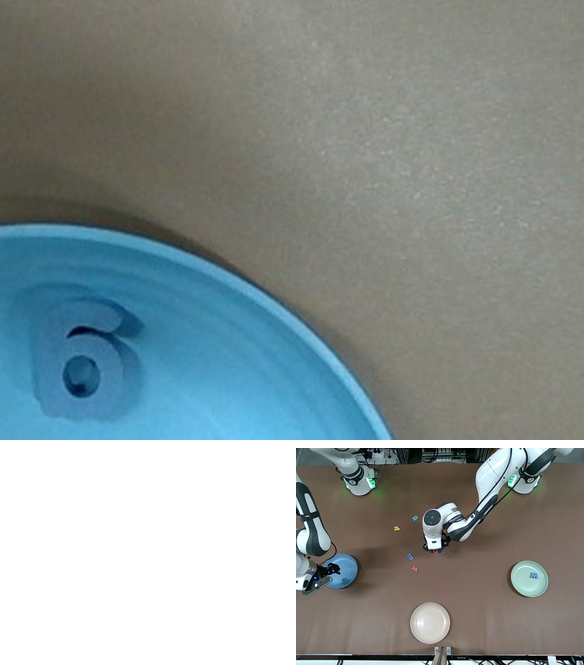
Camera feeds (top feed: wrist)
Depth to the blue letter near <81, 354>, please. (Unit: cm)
Around 22.8 cm.
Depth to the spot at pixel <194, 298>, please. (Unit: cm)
Around 22.8 cm.
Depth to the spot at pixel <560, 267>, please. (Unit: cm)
Around 24.8 cm.
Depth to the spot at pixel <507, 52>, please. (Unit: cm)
Around 23.8 cm.
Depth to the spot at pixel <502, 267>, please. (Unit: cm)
Around 24.7 cm.
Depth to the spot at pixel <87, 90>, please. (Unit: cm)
Around 22.9 cm.
